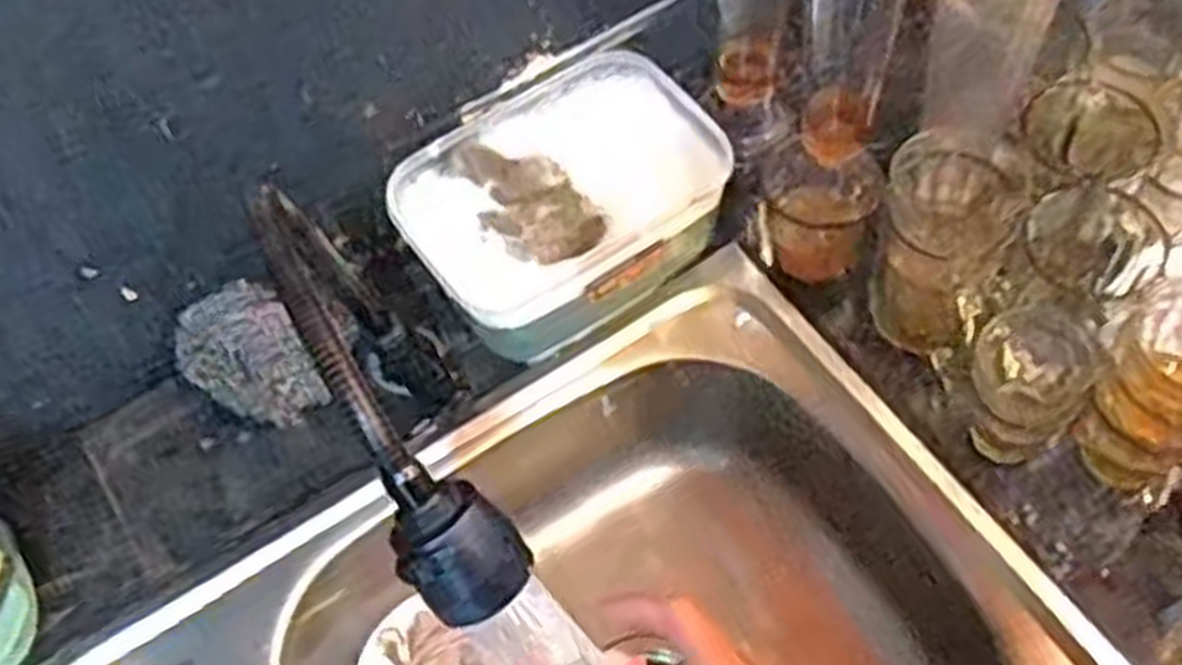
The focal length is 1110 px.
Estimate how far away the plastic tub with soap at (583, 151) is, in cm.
72.5
